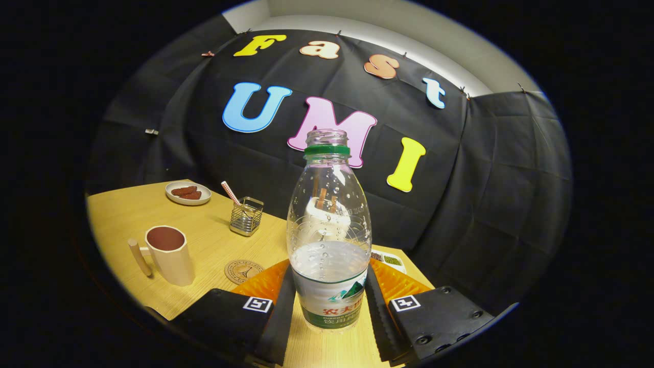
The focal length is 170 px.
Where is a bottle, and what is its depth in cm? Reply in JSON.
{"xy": [328, 220], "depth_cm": 9.6}
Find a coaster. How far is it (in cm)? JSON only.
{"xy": [241, 269], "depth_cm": 26.2}
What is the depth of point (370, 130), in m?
0.71
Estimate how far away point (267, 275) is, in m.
0.11
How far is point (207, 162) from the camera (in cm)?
67.3
